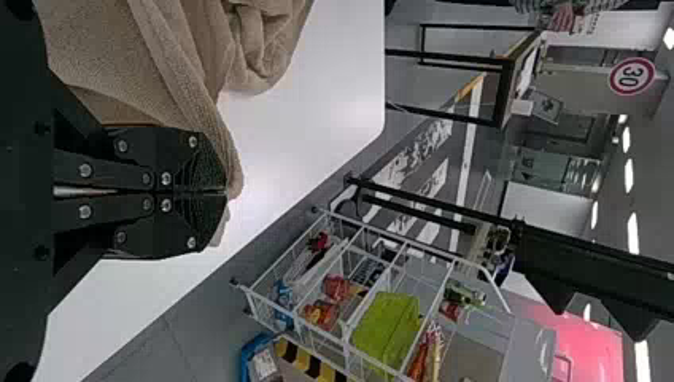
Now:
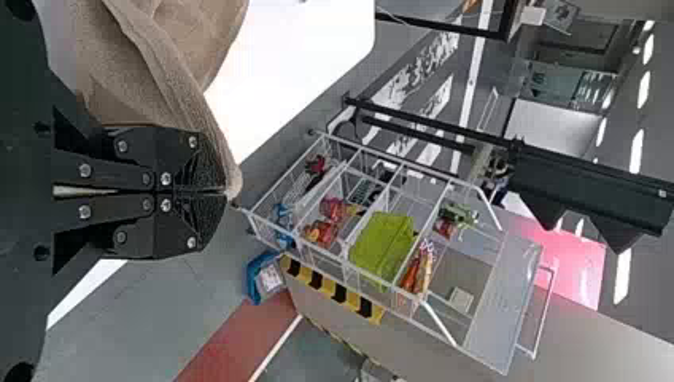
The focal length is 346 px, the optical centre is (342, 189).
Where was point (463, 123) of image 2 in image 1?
[460, 203]
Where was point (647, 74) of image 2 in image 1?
[629, 161]
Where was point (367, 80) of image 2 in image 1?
[369, 161]
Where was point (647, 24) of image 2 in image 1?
[621, 118]
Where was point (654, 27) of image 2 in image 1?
[627, 120]
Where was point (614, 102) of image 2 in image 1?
[602, 186]
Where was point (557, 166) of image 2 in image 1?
[560, 246]
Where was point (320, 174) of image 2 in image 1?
[321, 252]
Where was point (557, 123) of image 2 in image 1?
[550, 205]
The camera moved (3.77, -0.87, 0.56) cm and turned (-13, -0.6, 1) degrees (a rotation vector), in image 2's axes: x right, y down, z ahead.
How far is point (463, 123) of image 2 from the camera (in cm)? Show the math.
Match in image 1: (460, 203)
Lens distortion: small
Without the rotation = (460, 203) rotated by (13, 0.6, -1) degrees = (466, 121)
Parallax in x = 466 - 463 = 3 px, too small to triangulate
Estimated depth: about 585.3 cm
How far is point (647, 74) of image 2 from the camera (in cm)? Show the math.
Match in image 1: (629, 161)
Lens distortion: small
Without the rotation = (629, 161) rotated by (13, 0.6, -1) degrees = (648, 73)
Parallax in x = 648 - 647 = 1 px, too small to triangulate
Estimated depth: about 697.7 cm
